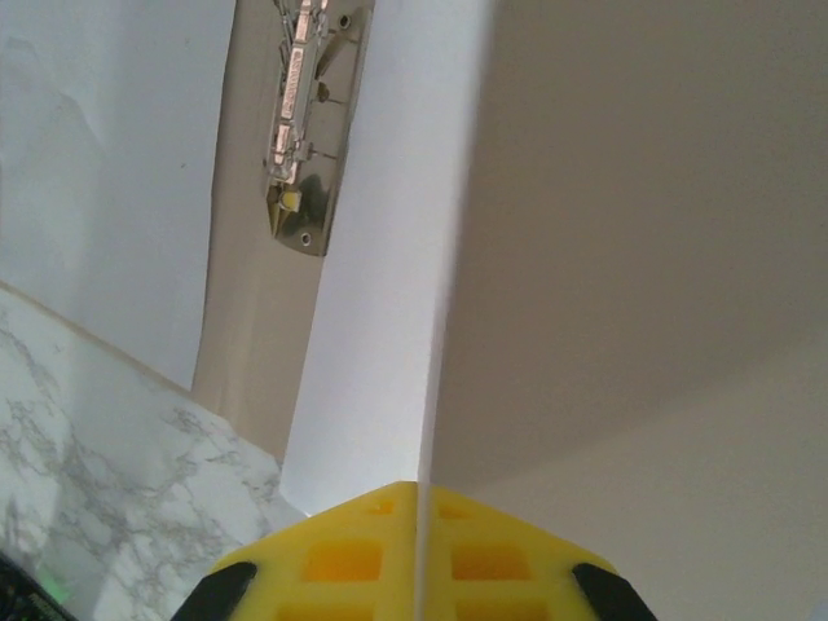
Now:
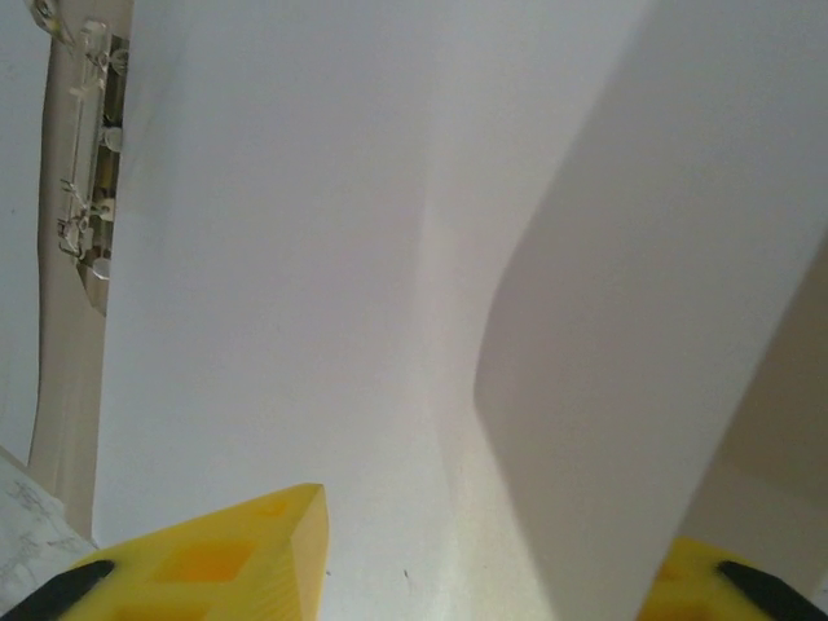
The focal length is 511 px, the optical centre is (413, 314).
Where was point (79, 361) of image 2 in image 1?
[253, 287]
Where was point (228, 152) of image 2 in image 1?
[422, 87]
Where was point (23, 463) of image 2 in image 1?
[186, 388]
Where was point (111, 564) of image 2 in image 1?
on the gripper
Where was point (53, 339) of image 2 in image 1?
[225, 271]
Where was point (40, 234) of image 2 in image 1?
[216, 179]
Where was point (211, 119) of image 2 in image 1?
[405, 61]
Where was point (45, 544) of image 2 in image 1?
[204, 461]
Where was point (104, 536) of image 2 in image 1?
[275, 440]
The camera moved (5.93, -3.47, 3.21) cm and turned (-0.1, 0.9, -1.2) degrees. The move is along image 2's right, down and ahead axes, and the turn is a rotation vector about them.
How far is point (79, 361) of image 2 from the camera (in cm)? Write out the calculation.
Match in image 1: (253, 287)
Lens distortion: small
Without the rotation = (253, 287) rotated by (0.1, -0.9, 1.2) degrees = (245, 283)
Shift in x = 245 - 79 = 166 px
Pixels from centre = 245 - 413 = -168 px
Depth = (focal length * move right - pixels from centre * move ahead) / shift = (511 * 5.93 - (-168) * 3.21) / 166 = (3030.23 - (-539.28)) / 166 = 3569.51 / 166 = 21.5 cm
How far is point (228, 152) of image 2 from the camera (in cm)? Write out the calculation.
Match in image 1: (422, 87)
Lens distortion: small
Without the rotation = (422, 87) rotated by (0.1, -0.9, 1.2) degrees = (419, 86)
Shift in x = 419 - 228 = 191 px
Pixels from centre = 419 - 413 = 6 px
Depth = (focal length * move right - pixels from centre * move ahead) / shift = (511 * 5.93 - 6 * 3.21) / 191 = (3030.23 - 19.26) / 191 = 3010.97 / 191 = 15.8 cm
